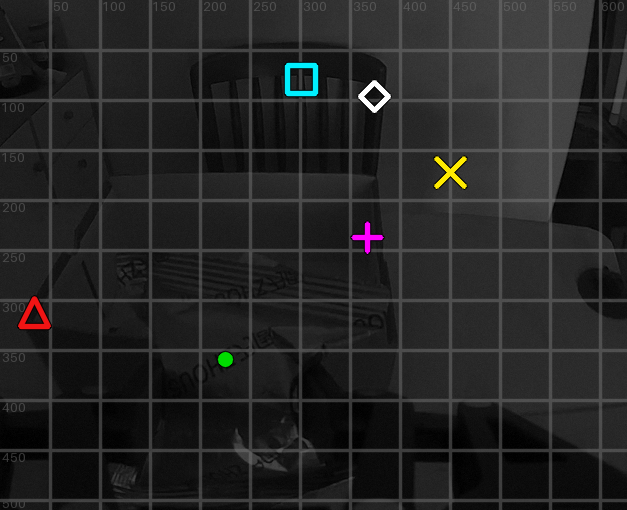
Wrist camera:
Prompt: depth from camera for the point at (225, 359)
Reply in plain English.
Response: Looks like 134 mm.

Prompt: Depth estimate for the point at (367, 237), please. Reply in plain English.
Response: The point at (367, 237) sits about 519 mm away.

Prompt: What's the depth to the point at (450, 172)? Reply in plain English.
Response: 1319 mm from the camera.

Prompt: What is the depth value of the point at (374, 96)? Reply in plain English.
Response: 1091 mm from the camera.

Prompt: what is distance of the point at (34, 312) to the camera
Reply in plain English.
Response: 343 mm or so.

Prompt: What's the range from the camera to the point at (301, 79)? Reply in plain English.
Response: The depth is 1140 mm.

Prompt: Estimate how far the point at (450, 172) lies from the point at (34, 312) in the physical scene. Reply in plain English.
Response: ~1175 mm

